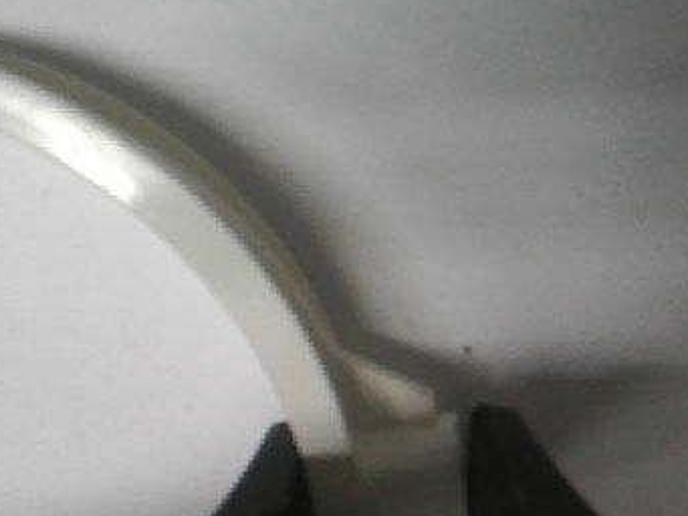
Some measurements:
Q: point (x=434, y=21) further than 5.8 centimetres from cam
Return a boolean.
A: True
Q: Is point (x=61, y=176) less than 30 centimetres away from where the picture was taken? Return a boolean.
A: True
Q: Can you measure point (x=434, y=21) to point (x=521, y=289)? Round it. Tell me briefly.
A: I'd say 4 centimetres.
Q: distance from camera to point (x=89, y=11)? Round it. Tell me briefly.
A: Roughly 13 centimetres.
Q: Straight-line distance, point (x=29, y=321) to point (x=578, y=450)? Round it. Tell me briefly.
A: That's roughly 8 centimetres.
